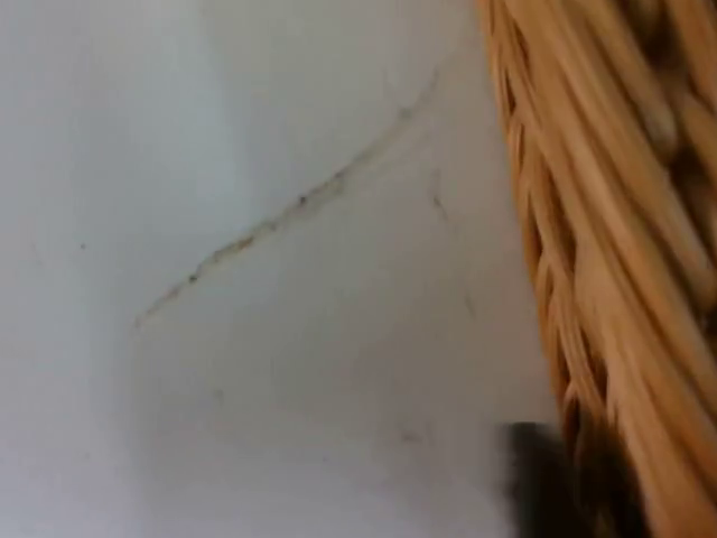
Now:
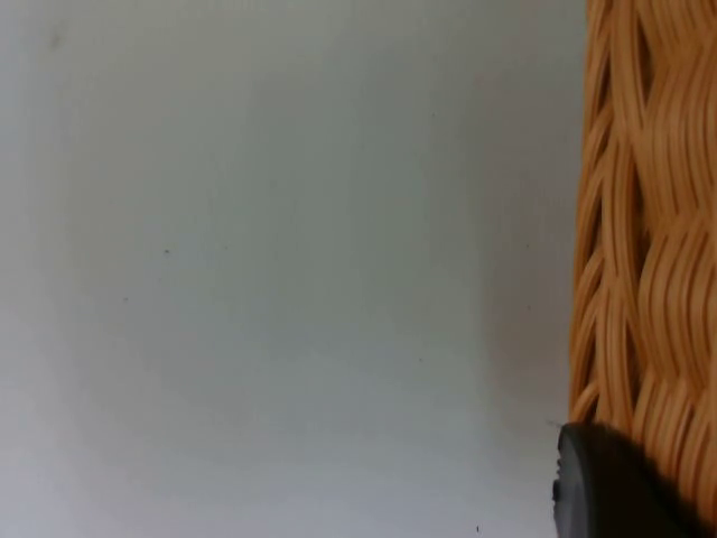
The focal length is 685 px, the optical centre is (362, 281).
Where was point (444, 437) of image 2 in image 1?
out of view
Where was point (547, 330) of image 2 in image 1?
out of view
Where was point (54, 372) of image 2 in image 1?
out of view
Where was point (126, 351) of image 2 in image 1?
out of view
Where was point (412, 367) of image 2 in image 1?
out of view
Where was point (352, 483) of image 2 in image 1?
out of view
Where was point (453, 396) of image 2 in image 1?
out of view
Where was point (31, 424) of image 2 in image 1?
out of view
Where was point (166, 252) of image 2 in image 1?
out of view
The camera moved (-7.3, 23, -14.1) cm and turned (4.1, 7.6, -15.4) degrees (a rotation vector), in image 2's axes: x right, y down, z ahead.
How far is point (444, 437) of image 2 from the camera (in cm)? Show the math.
Match in image 1: out of view, so can't triangulate
Depth by eye: about 26.3 cm
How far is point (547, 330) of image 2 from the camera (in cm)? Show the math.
Match in image 1: out of view, so can't triangulate
Depth by eye: about 27.9 cm
